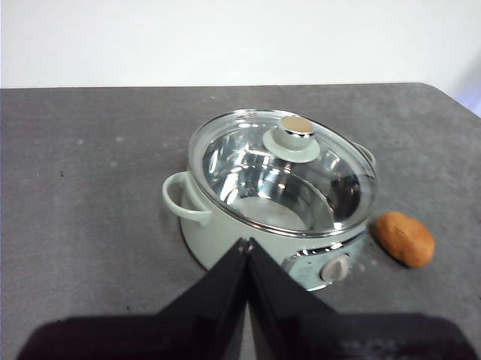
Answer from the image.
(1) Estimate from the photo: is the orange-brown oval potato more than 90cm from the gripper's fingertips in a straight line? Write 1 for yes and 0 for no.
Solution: 0
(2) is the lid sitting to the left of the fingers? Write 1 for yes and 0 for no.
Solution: 0
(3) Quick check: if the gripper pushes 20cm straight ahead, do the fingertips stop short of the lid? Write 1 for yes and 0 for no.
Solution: 1
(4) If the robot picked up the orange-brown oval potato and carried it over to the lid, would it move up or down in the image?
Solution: up
